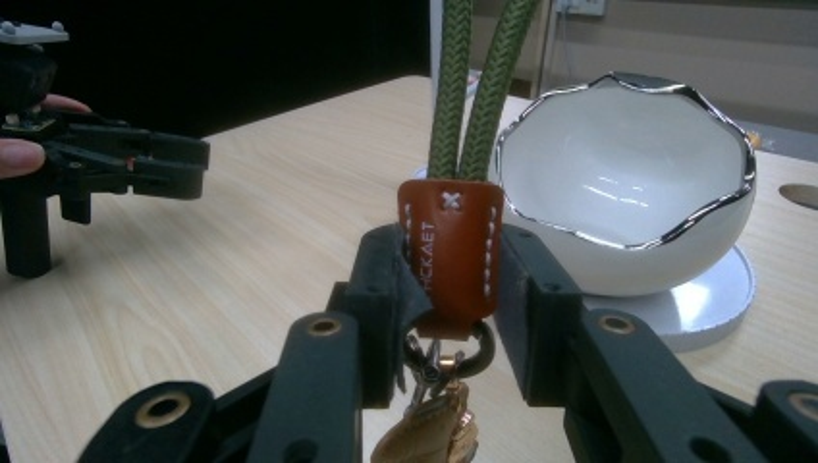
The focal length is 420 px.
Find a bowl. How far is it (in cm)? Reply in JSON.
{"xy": [624, 172], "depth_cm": 27.2}
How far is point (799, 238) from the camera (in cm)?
30.8
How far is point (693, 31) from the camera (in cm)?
133.9
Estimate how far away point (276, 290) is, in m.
0.277
